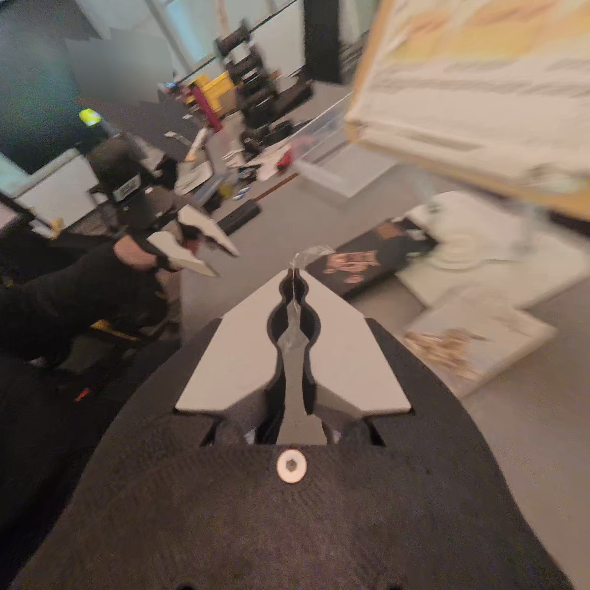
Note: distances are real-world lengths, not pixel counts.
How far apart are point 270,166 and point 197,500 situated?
866mm

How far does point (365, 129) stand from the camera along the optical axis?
280 mm

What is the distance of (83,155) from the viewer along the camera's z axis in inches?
123.84

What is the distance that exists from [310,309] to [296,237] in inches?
17.43

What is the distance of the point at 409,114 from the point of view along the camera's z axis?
250 millimetres

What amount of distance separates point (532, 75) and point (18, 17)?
166.28 inches

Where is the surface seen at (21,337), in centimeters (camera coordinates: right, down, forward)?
(-43.6, 6.8, 39.4)

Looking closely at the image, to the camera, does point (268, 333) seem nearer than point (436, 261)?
Yes

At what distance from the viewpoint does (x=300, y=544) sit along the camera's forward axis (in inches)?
1.58

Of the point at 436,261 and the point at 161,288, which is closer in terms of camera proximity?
the point at 436,261

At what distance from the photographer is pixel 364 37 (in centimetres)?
395.5

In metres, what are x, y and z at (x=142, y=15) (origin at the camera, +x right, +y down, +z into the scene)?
(-2.001, -3.669, 3.253)

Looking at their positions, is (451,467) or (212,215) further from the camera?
(212,215)

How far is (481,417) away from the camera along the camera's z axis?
23.8 cm

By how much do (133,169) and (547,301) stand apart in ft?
1.61

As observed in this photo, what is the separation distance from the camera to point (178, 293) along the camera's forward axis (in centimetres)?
176.1

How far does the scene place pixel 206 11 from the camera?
3.40 metres
